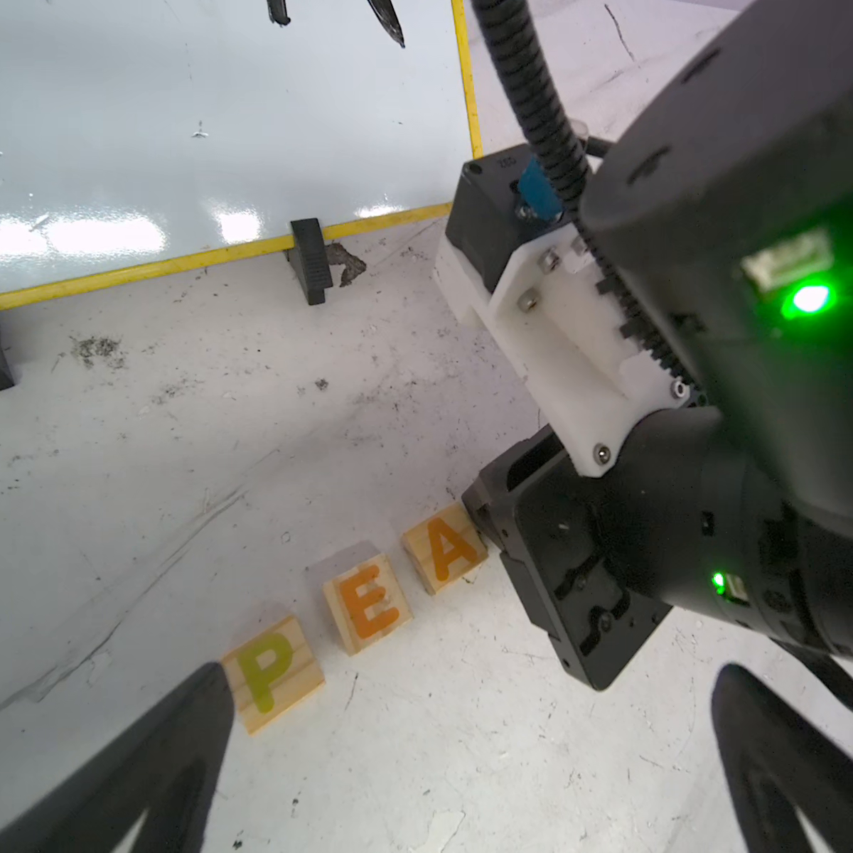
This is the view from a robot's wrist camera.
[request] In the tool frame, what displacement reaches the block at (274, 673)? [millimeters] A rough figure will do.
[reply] 79 mm left, then 76 mm down, then 61 mm forward
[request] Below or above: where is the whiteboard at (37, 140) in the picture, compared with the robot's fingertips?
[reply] above
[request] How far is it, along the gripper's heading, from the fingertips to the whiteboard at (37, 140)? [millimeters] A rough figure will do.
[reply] 150 mm
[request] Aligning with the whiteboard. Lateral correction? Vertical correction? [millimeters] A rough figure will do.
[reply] 172 mm left, then 95 mm up
